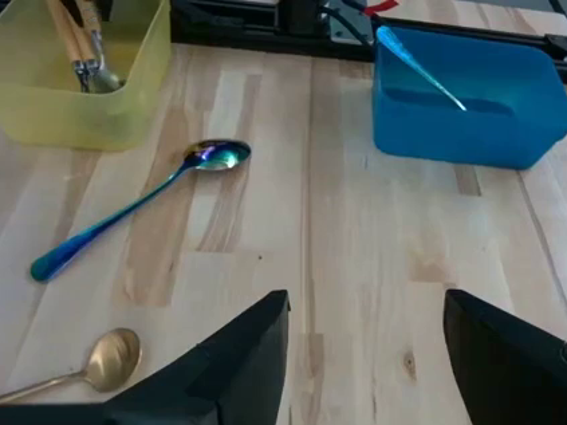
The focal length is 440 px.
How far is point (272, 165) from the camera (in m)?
0.402
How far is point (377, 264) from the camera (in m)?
0.353
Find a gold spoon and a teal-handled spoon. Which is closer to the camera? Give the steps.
Gold spoon: pixel (115, 354), depth ≈ 27.5 cm
Teal-handled spoon: pixel (217, 154), depth ≈ 38.2 cm
Depths: 27.5 < 38.2
Closer: gold spoon
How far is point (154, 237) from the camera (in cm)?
34.0
